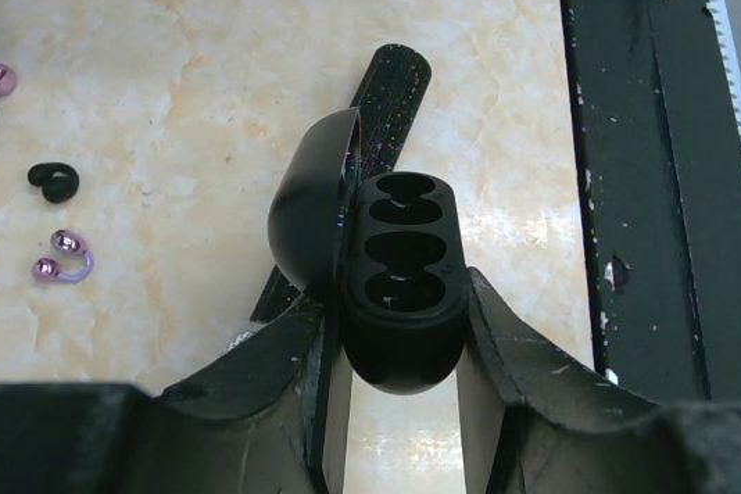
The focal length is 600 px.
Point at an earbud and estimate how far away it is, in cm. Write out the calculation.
Location: (52, 176)
Edge pixels: (38, 164), (73, 196)
Size in the image = sqrt((73 - 38)**2 + (196 - 164)**2) = 47 px
Physical size ~ 2.7 cm
Depth = focal length * physical size / size in the image = 600 * 2.7 / 47 = 34.5 cm
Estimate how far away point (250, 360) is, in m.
0.09
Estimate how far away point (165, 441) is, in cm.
3.9
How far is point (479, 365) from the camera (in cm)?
9.1
